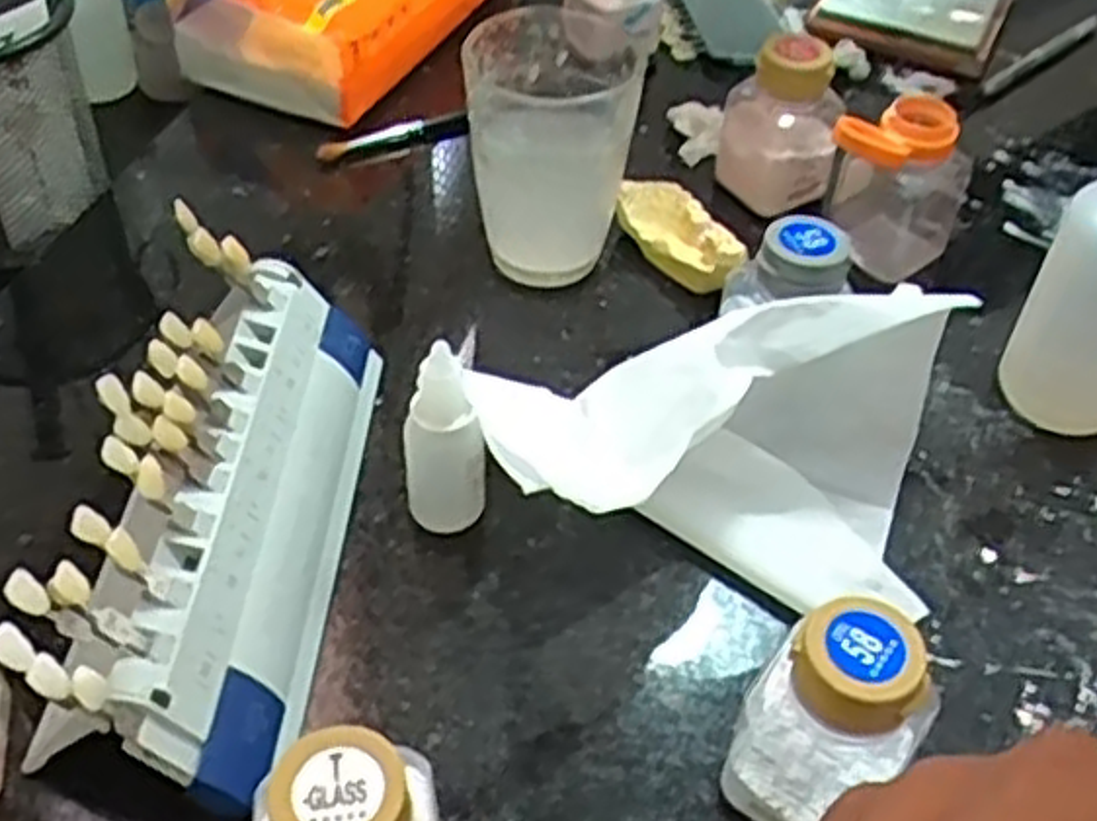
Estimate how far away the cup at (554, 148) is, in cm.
44.9
